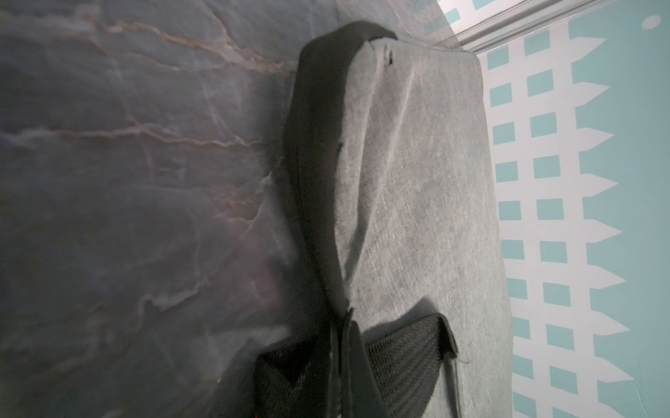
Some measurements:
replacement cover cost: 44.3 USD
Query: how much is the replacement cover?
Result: The replacement cover costs 44.3 USD.
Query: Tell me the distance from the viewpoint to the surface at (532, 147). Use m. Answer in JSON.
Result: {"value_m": 0.372}
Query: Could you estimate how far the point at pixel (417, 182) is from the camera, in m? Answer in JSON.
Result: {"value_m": 0.140}
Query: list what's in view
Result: A grey fabric item with dark mesh trim, a grey veined marble-look surface, a teal wall with a white picket fence pattern, and dark gripper tips.
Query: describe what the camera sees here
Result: A tilted close-up of a grey fabric item against a dark marble-look surface, with dark gripper tips at the bottom edge and a teal wall with a white picket fence design on the right.
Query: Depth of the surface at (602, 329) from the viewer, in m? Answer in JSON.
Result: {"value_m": 0.325}
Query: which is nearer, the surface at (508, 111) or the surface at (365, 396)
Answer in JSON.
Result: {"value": "surface at (365, 396)"}
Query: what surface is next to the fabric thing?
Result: grey marble-look surface with pale veins
